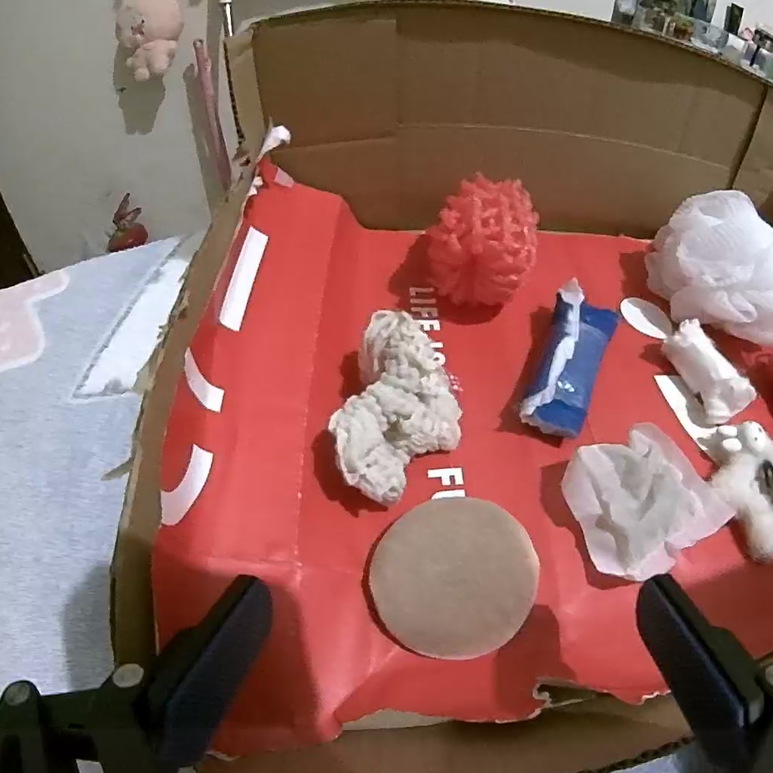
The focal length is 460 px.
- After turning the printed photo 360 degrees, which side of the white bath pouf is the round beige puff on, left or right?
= left
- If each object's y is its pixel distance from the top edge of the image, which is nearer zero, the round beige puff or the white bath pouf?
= the white bath pouf
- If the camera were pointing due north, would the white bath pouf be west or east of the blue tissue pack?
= east
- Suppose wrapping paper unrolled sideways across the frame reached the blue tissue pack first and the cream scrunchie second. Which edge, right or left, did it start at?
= right
